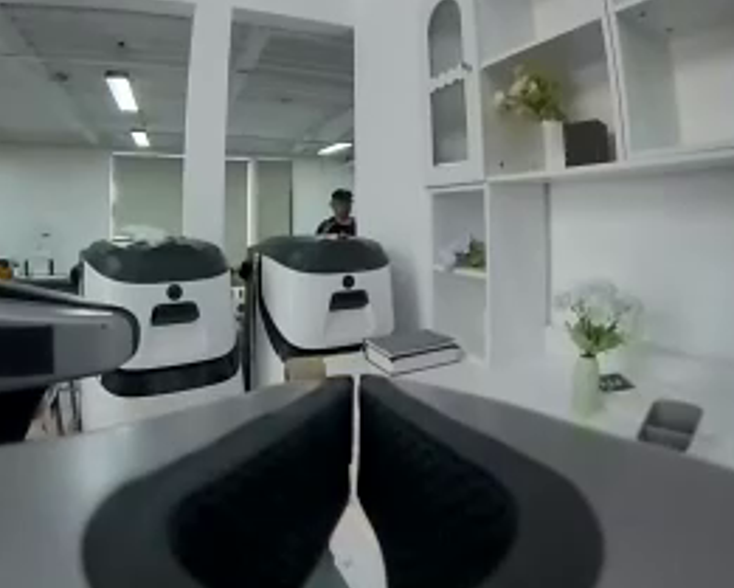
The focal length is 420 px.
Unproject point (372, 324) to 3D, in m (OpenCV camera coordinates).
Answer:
(0.023, 0.129, 1.801)

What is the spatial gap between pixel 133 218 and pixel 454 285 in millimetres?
4999

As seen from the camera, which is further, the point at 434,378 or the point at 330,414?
the point at 434,378

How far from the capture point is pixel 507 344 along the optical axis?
1.207m

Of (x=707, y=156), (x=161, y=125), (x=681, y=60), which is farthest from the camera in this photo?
(x=161, y=125)

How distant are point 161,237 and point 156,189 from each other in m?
4.197

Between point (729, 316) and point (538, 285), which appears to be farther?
point (538, 285)

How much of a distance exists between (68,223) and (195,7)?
449.9 cm

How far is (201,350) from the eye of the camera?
5.015 feet

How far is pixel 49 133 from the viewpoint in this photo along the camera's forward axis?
4449mm

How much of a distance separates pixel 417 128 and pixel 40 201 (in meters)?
5.609

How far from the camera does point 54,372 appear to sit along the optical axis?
0.479 ft

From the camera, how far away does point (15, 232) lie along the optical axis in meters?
4.798

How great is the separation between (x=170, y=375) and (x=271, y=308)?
47.8cm

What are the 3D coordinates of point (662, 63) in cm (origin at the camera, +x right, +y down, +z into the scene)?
(68.4, -47.9, 75.6)

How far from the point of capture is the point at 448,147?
1.220 metres

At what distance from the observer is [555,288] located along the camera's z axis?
4.083ft

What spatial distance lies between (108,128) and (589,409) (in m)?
5.522

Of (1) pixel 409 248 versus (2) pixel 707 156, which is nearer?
(2) pixel 707 156

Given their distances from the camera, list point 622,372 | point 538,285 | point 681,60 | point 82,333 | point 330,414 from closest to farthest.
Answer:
point 330,414, point 82,333, point 681,60, point 622,372, point 538,285

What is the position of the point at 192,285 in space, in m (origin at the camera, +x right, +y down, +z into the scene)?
(-0.618, -0.012, 1.475)

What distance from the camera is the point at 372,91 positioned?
2.131 metres

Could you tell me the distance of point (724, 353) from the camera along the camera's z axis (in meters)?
0.813
